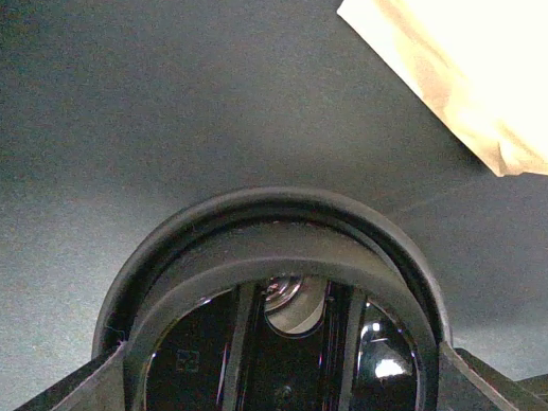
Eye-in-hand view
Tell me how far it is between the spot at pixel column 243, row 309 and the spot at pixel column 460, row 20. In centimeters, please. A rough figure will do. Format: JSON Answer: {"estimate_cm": 13}
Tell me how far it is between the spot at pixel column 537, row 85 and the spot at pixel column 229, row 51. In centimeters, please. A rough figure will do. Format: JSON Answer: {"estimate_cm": 12}
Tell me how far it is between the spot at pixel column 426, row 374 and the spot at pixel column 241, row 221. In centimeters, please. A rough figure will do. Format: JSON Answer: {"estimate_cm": 5}
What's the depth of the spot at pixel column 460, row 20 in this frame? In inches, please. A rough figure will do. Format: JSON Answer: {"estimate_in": 6}
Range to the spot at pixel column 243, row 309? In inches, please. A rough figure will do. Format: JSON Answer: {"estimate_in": 3}
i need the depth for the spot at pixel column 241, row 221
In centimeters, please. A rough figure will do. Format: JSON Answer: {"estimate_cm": 10}
